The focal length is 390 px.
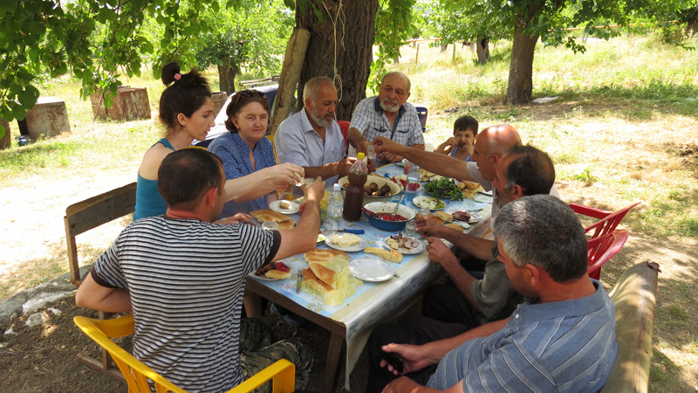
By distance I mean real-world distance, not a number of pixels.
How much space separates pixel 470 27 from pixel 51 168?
12673 millimetres

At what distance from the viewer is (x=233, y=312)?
1887mm

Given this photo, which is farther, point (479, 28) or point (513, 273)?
point (479, 28)

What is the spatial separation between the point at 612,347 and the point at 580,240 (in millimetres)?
479

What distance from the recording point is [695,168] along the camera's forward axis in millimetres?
7363

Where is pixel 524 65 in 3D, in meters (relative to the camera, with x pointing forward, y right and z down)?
(12.82, 5.71, -4.24)

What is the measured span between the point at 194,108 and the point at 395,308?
1.99 meters

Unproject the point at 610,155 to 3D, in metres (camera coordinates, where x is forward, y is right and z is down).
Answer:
(8.33, 5.51, -0.87)

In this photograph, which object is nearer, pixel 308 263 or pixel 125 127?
pixel 308 263

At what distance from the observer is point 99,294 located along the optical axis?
1815mm

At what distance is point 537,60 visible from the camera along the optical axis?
18016mm

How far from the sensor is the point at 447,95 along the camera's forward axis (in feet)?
46.4

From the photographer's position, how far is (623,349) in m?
1.70

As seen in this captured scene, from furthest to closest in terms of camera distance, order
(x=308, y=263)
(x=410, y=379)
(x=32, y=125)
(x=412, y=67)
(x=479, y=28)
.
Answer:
(x=412, y=67), (x=479, y=28), (x=32, y=125), (x=308, y=263), (x=410, y=379)

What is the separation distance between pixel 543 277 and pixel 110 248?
1.83 meters

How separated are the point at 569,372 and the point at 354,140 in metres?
3.79

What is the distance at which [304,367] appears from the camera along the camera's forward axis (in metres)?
2.21

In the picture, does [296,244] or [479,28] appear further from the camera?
[479,28]

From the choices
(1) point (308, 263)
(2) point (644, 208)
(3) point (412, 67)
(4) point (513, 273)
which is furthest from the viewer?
(3) point (412, 67)

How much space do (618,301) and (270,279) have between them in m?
1.95

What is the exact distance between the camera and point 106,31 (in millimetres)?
5062

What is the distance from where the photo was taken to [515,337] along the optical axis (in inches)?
61.0

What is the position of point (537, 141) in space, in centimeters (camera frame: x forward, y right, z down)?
(937, 446, -131)
